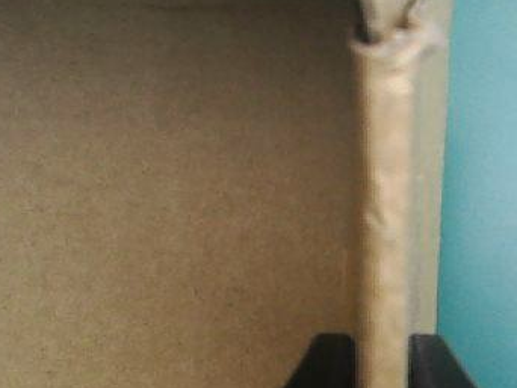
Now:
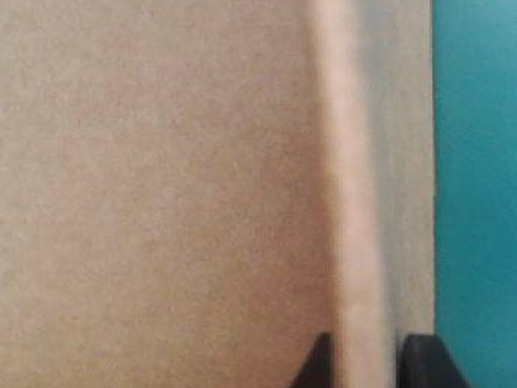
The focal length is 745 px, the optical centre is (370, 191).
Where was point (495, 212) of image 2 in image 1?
out of view
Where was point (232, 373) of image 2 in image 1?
out of view
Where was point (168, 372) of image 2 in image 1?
out of view
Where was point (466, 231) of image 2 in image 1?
out of view
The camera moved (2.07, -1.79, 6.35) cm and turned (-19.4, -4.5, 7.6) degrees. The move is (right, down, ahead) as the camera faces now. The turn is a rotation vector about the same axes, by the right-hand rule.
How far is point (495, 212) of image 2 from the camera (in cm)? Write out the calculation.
Same point in image 1: out of view, so can't triangulate
Depth ≈ 16.9 cm
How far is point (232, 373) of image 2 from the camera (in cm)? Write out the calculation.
Same point in image 1: out of view, so can't triangulate
Depth ≈ 17.6 cm
